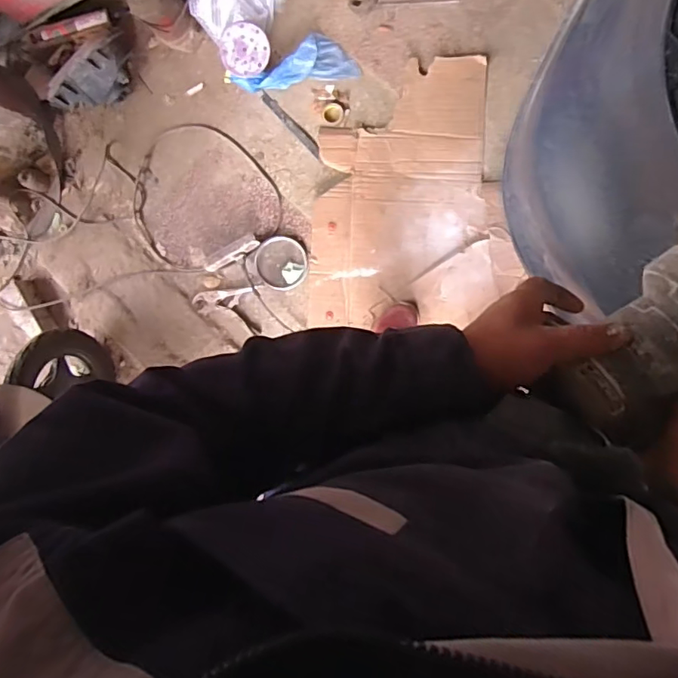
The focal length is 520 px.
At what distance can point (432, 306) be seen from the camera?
143.2 centimetres

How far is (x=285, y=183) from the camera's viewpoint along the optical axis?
4.678 feet

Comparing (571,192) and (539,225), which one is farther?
(539,225)

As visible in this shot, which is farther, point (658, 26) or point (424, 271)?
point (424, 271)

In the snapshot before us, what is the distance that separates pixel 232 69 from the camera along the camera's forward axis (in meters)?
1.329

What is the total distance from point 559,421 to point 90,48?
1463 mm

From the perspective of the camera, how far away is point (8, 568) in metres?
0.199

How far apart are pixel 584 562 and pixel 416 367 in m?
0.201

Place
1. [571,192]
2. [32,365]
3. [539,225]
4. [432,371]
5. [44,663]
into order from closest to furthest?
[44,663], [432,371], [571,192], [539,225], [32,365]

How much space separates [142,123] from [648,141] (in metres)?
1.362

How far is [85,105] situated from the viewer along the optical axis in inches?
54.45

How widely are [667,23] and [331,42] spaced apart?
3.582ft

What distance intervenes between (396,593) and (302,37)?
1.489 metres

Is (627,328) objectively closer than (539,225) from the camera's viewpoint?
Yes

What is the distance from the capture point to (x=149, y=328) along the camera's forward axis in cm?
155.5

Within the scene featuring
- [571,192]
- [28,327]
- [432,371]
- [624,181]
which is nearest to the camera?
[432,371]

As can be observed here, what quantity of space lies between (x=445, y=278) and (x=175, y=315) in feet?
2.571

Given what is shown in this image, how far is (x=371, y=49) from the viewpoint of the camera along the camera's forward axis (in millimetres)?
1336

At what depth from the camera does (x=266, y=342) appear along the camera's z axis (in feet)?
1.484

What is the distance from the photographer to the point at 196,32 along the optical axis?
1.330 metres

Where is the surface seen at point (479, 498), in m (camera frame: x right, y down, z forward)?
(0.062, 0.071, 0.267)

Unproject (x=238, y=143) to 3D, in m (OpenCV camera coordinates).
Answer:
(-0.289, -0.562, 1.407)

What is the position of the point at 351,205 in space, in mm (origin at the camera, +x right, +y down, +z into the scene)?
(27, -369, 1404)
